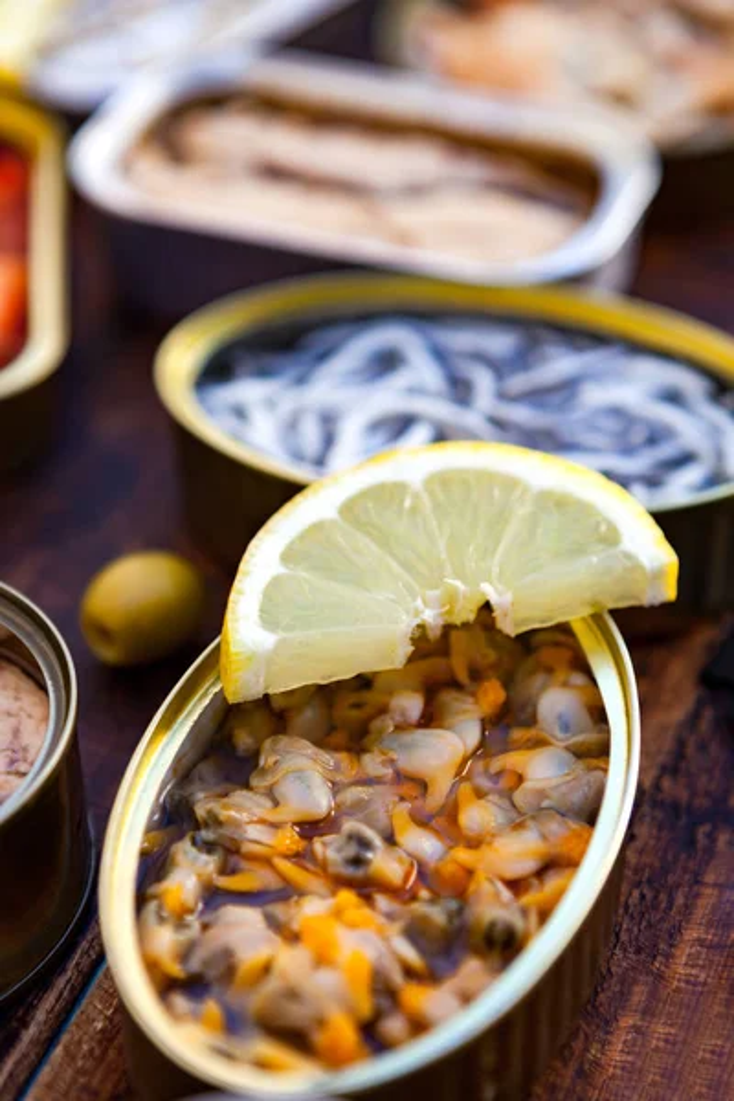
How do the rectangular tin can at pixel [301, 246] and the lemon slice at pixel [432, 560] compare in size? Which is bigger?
The rectangular tin can.

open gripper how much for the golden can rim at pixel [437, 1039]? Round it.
Around 7 cm.

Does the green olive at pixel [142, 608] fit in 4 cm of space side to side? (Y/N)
Y.

